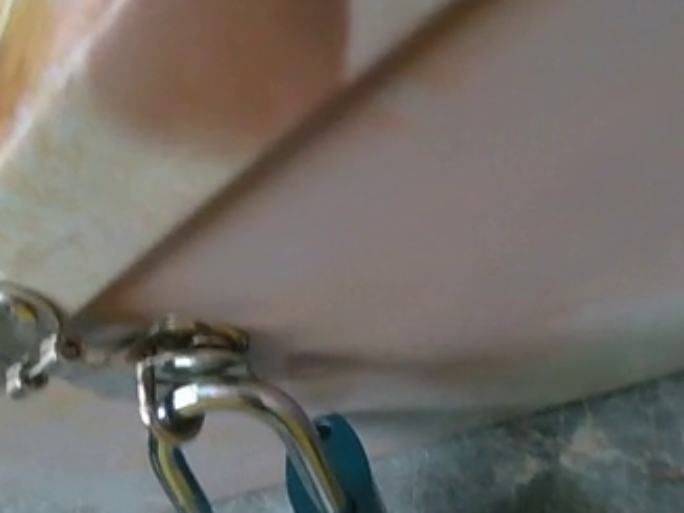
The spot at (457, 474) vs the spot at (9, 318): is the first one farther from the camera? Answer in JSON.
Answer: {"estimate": true}
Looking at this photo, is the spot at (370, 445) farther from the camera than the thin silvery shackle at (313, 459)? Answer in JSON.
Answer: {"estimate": true}
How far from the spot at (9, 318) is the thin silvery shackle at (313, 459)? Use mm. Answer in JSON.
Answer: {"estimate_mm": 37}
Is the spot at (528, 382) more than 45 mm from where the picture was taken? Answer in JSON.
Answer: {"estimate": true}
